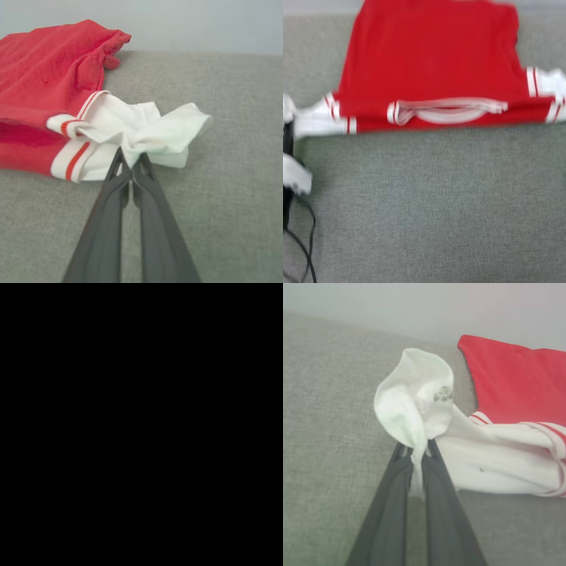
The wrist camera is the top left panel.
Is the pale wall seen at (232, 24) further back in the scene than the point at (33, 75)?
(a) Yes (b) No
(a) Yes
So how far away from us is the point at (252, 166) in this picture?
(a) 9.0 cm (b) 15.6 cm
(b) 15.6 cm
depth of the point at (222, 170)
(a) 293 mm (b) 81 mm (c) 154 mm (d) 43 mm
(c) 154 mm
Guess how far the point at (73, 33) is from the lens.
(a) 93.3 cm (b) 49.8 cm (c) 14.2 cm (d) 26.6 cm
(d) 26.6 cm
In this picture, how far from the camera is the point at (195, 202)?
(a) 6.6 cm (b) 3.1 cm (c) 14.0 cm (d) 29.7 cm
(c) 14.0 cm
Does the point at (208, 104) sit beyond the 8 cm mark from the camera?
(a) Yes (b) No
(a) Yes
